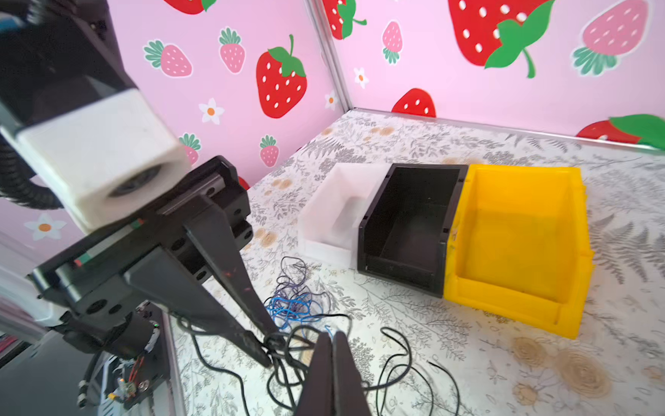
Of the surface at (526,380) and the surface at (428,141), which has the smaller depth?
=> the surface at (526,380)
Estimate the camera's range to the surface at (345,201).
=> 53.8cm
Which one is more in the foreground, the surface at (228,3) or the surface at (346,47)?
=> the surface at (228,3)
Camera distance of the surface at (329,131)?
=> 81.9cm
